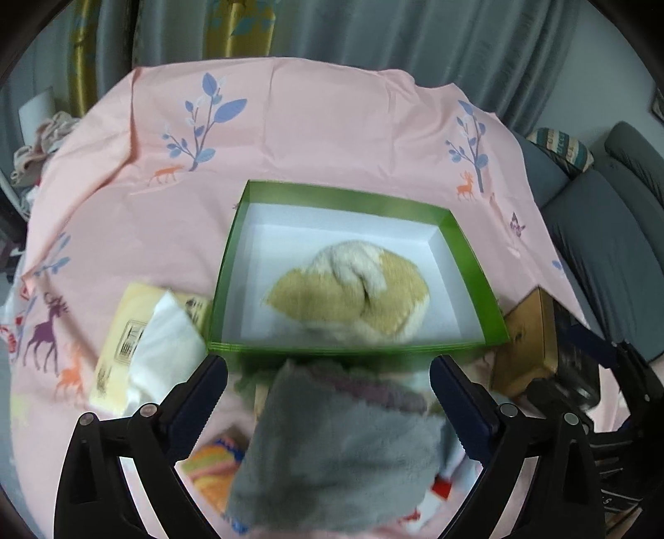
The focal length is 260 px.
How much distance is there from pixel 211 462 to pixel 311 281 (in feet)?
0.586

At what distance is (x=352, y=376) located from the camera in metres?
0.178

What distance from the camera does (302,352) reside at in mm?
167

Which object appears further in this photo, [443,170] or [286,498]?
[443,170]

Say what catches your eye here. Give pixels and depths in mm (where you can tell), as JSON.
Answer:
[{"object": "yellow tissue pack", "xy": [141, 344], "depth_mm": 150}, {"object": "pink tablecloth", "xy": [332, 133], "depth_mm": 420}, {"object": "grey fleecy cloth", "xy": [340, 452], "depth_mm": 147}, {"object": "brown box", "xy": [527, 336], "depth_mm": 221}, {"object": "green box", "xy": [233, 265], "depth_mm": 225}, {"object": "grey sofa", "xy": [602, 249]}]

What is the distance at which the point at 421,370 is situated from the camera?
0.785 ft

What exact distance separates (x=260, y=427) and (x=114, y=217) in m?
0.363

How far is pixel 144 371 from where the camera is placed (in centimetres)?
13.9

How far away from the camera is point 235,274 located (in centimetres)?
23.3

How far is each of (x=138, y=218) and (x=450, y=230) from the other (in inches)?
17.19

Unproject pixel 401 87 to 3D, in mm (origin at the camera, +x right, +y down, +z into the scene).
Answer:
(155, -423, 417)

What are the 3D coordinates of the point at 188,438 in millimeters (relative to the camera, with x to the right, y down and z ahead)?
(-48, 52, 65)

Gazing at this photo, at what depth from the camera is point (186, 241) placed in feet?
0.921

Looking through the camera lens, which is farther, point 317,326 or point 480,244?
point 480,244

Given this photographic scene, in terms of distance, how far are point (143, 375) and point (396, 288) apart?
22.5 centimetres

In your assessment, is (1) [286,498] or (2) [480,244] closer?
(1) [286,498]

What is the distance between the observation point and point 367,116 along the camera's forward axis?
42.0cm

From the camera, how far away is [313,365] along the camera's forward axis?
0.554ft
